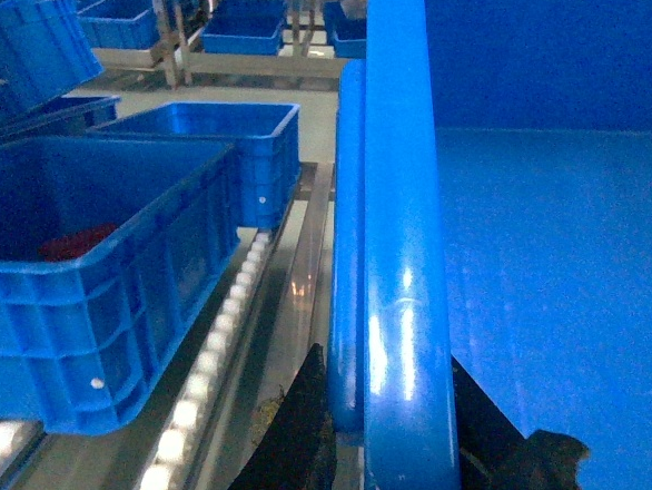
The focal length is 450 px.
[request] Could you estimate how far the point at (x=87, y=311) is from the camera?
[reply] 32.7 centimeters
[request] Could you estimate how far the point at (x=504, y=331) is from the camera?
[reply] 23.9 centimeters
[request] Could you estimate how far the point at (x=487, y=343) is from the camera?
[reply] 23.7 centimeters
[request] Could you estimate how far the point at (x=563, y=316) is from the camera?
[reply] 24.0 centimeters
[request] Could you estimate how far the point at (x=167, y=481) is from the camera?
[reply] 37.3 centimeters
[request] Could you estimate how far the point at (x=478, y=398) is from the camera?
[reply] 7.4 centimeters
